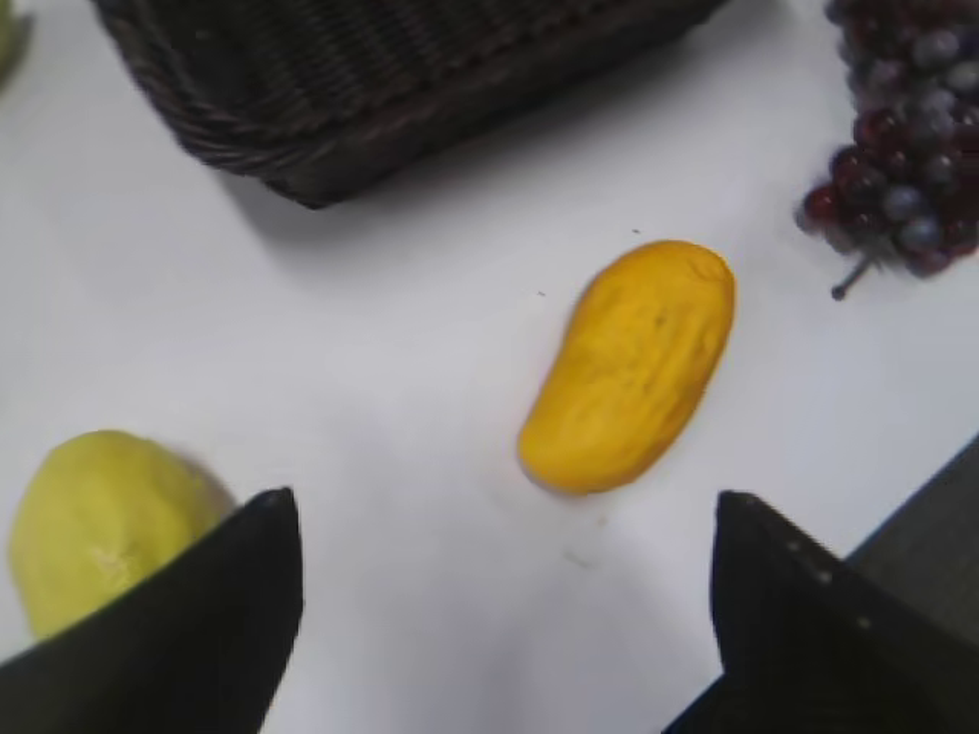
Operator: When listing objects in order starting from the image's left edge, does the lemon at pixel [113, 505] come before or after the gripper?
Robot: before
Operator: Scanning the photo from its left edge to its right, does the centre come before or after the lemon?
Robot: after
